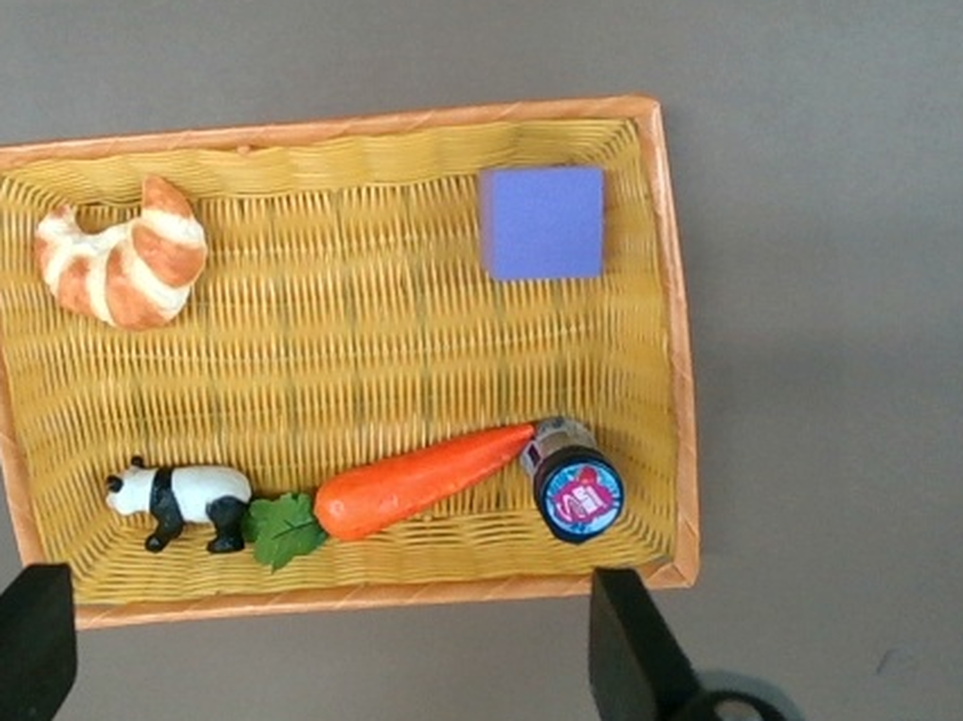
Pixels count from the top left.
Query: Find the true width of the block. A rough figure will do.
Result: 7 cm
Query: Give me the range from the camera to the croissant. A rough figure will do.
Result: 50 cm
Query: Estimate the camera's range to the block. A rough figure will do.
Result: 48 cm
